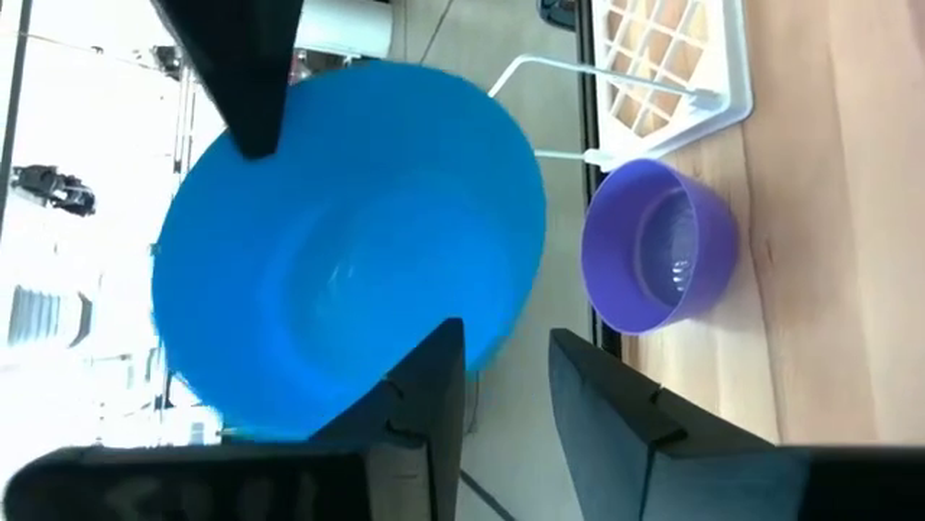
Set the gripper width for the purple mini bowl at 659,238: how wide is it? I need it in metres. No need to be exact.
About 0.11 metres.
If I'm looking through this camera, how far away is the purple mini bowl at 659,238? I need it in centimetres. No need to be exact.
Its depth is about 35 centimetres.
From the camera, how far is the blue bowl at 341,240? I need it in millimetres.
It's 172 millimetres away.
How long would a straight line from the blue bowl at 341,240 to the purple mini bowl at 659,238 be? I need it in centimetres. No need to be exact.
Around 26 centimetres, point to point.
